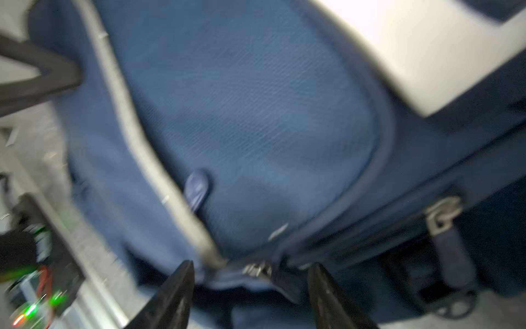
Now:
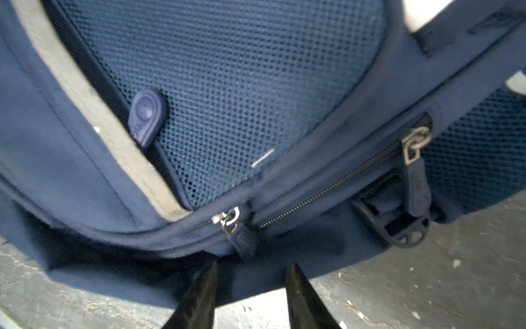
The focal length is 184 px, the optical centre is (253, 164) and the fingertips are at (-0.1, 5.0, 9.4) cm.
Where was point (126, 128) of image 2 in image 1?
[184, 197]
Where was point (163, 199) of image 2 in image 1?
[208, 249]
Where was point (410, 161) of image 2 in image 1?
[438, 231]
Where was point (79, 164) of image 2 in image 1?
[156, 218]
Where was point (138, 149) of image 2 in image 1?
[192, 212]
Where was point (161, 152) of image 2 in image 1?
[206, 214]
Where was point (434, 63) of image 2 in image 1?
[457, 138]
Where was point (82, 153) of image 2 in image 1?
[158, 212]
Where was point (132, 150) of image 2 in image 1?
[188, 213]
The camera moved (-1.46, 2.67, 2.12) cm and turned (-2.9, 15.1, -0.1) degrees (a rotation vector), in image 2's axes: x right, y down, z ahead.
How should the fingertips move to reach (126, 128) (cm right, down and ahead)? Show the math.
In image 1: (184, 197)
Lens distortion: small
Without the rotation = (184, 197) rotated by (2.9, -15.1, 0.1) degrees = (122, 191)
Shift in y = 191 - 128 = 63 px
Pixels from centre = 191 - 164 = 27 px
Depth = (focal length * move down - pixels from centre * move ahead) / shift = (184 * 2.67 - 27 * 2.12) / 63 = (491.28 - 57.24) / 63 = 434.04 / 63 = 6.9 cm
Right of the camera ≈ -4.7 cm
Down from the camera ≈ -1.2 cm
From the fingertips = (right, down, depth) - fingertips = (-4.7, -1.2, 6.9) - (-0.1, 5.0, 9.4) = (-4.6, -6.2, -2.5) cm
Between the fingers? no
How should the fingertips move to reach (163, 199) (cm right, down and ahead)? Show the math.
In image 1: (208, 249)
Lens distortion: small, but non-square pixels can throw off triangulation
Depth ≈ 7.9 cm
Right of the camera = (x - centre x) * depth / focal length = (163 - 253) * 7.9 / 184 = -3.9 cm
Down from the camera = (y - centre y) * depth / focal length = (199 - 164) * 7.9 / 184 = 1.5 cm
From the fingertips = (right, down, depth) - fingertips = (-3.9, 1.5, 7.9) - (-0.1, 5.0, 9.4) = (-3.8, -3.5, -1.5) cm
Between the fingers? no
